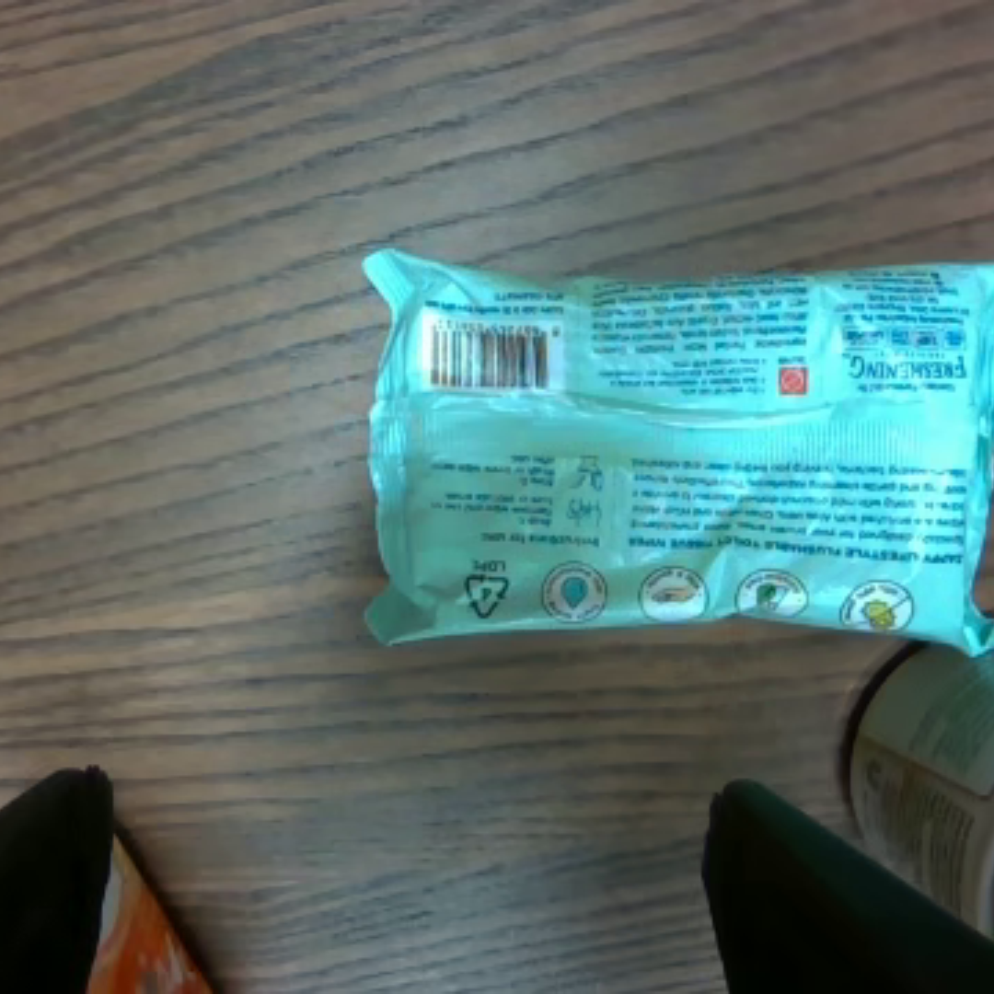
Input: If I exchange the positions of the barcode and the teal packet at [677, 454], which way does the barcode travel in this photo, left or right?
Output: right
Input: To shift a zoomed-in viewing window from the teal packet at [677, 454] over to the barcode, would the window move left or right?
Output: left
